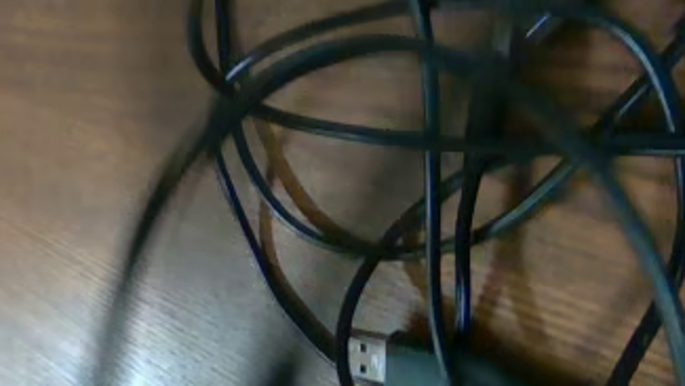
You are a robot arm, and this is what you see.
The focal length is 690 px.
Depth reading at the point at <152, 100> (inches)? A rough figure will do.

9 inches.

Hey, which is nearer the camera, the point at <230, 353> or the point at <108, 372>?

The point at <230, 353>.

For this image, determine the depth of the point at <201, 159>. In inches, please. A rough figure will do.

9 inches.

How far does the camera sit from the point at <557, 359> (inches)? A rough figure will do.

6 inches.

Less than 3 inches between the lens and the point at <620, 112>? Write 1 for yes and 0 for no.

0

